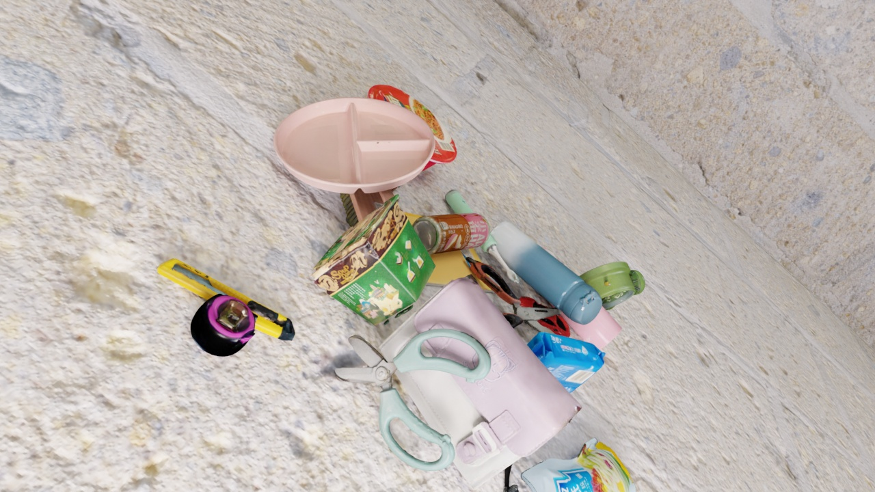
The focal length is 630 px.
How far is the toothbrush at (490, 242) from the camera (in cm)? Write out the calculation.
Opposite edges: (448, 192), (518, 282)
Actual span parallel to the image plane ≈ 19.1 cm
Span in the image = √((518 − 448)² + (282 − 192)²) = 114 px
Depth = focal length × actual span / span in the image = 630 × 19.1 / 114 = 105.6 cm
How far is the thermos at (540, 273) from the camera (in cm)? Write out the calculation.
Opposite edges: (492, 232), (597, 315)
Actual span parallel to the image plane ≈ 22.0 cm
Span in the image = √((597 − 492)² + (315 − 232)²) = 134 px
Depth = focal length × actual span / span in the image = 630 × 22.0 / 134 = 103.4 cm
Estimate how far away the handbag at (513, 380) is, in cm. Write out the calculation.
Opposite edges: (415, 314), (532, 453)
Actual span parallel to the image plane ≈ 20.6 cm
Span in the image = √((532 − 415)² + (453 − 314)²) = 182 px
Depth = focal length × actual span / span in the image = 630 × 20.6 / 182 = 71.3 cm
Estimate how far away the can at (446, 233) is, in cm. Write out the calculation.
Opposite edges: (417, 235), (488, 225)
Actual span parallel to the image plane ≈ 11.0 cm
Span in the image = √((488 − 417)² + (235 − 225)²) = 72 px
Depth = focal length × actual span / span in the image = 630 × 11.0 / 72 = 96.2 cm
